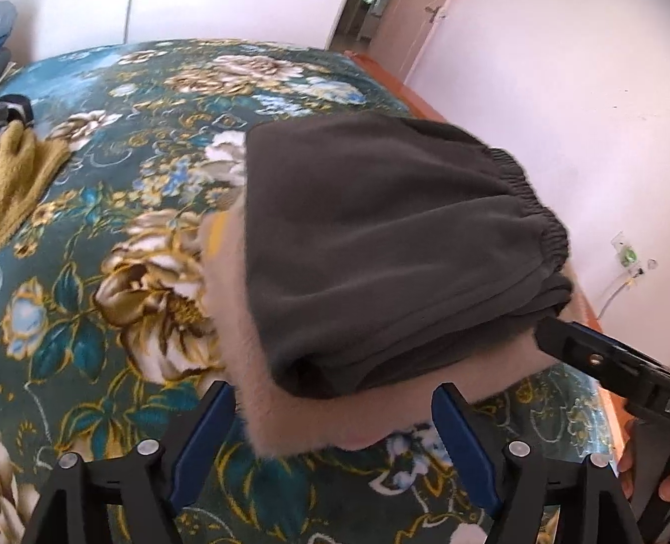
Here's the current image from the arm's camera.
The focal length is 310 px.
**Please identify which of pixel 234,169 and pixel 436,469 is nearest the camera.**
pixel 436,469

**Please identify which of pixel 265,262 and pixel 352,85 is nearest the camera.**
pixel 265,262

**Please identify which of pixel 250,372 and pixel 164,249 is nearest the camera.**
pixel 250,372

**Pixel 279,168 — depth, in centimeters?**
about 16.9 centimetres

